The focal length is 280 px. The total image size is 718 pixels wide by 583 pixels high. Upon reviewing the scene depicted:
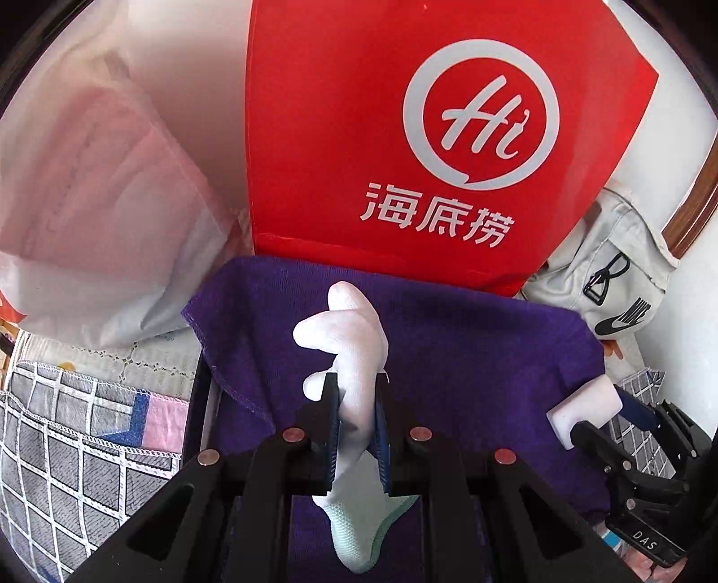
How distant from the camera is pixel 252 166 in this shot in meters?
0.12

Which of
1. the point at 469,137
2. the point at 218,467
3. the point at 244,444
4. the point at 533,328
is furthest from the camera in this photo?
the point at 533,328

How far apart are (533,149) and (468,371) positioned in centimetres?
15.8

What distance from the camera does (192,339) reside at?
168mm

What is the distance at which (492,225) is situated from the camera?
15.2cm

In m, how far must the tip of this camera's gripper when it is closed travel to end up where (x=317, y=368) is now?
0.05

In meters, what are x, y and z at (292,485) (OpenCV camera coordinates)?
(-0.017, 0.048, 0.063)

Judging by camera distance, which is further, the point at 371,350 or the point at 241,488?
the point at 371,350

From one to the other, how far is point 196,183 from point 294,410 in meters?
0.15

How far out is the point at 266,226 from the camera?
6.27 inches

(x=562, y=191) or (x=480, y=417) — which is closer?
(x=562, y=191)

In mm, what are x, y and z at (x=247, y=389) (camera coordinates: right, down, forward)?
(-61, 45, 146)

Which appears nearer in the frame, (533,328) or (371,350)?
(371,350)

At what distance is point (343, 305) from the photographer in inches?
5.42

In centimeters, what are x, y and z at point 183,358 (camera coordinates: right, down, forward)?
(-11.6, 3.1, 15.9)

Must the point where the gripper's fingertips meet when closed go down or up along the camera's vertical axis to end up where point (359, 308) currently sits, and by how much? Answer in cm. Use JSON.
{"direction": "up", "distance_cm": 3.6}

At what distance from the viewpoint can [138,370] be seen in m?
0.14

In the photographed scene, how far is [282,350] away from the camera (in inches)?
6.62

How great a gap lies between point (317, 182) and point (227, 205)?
0.09 metres

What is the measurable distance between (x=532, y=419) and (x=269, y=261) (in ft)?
0.78

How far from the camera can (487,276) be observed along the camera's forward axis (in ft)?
0.63

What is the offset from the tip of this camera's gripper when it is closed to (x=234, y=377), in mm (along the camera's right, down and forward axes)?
(-68, 3, 14)

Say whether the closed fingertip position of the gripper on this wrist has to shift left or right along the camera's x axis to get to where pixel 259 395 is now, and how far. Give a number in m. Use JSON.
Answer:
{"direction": "left", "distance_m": 0.055}

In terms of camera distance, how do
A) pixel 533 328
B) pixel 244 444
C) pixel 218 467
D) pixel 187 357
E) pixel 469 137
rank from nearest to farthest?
pixel 218 467, pixel 469 137, pixel 244 444, pixel 187 357, pixel 533 328

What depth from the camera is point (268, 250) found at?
175mm

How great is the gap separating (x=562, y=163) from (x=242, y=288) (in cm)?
21.0

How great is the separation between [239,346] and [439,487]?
0.442ft
